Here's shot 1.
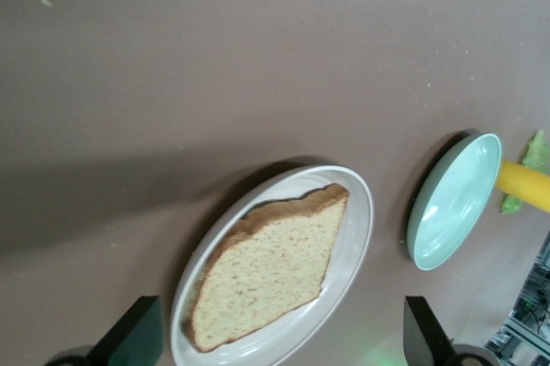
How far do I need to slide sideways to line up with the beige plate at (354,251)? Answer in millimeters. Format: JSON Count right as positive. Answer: {"right_mm": 53}
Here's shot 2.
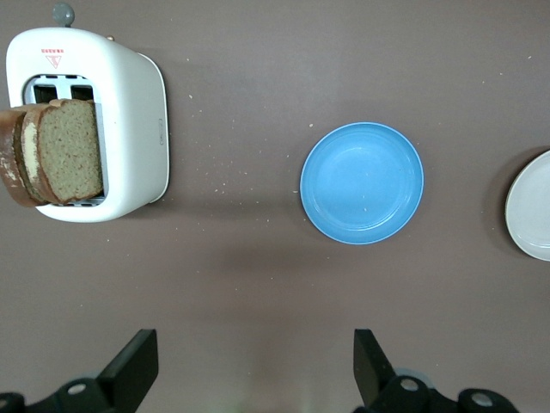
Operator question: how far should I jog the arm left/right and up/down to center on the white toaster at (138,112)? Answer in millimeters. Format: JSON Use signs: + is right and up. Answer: {"right_mm": -166, "up_mm": 162}
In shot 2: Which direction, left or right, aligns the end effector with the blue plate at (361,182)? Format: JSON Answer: {"estimate": "right"}
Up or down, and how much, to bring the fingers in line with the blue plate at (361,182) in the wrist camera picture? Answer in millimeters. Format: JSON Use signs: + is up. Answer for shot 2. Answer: {"up_mm": 73}
